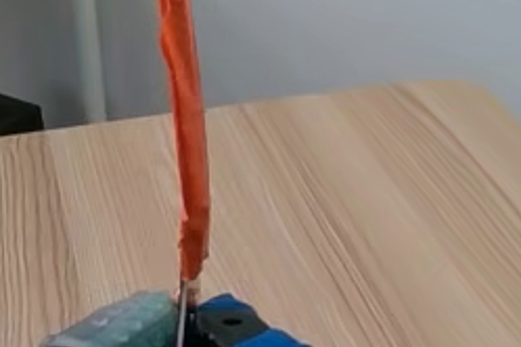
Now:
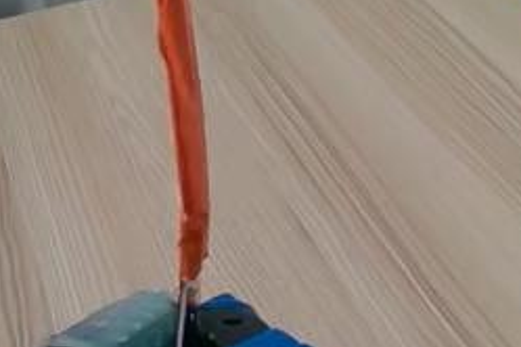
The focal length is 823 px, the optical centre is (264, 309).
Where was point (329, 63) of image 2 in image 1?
[374, 200]
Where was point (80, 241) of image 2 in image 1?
out of view
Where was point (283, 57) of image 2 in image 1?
[333, 190]
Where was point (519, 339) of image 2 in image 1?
out of view
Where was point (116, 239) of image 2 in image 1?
out of view
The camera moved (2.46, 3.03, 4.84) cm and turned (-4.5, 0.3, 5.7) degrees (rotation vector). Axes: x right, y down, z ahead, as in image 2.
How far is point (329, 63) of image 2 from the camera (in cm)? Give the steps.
Match in image 1: (374, 200)
Lens distortion: small
Corrected for the turn = (374, 200) rotated by (4.5, -0.3, -5.7) degrees = (356, 123)
Shift in y = 123 − 63 = 60 px
Pixels from centre = 123 − 309 = -186 px
Depth = (focal length × move down − pixels from centre × move ahead) ÷ shift = (823 × 3.03 − (-186) × 4.84) ÷ 60 = (2493.69 − (-900.24)) ÷ 60 = 3393.93 ÷ 60 = 56.6 cm
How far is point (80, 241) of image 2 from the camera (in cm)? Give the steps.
Match in image 1: out of view, so can't triangulate
Depth by eye ≈ 44.7 cm
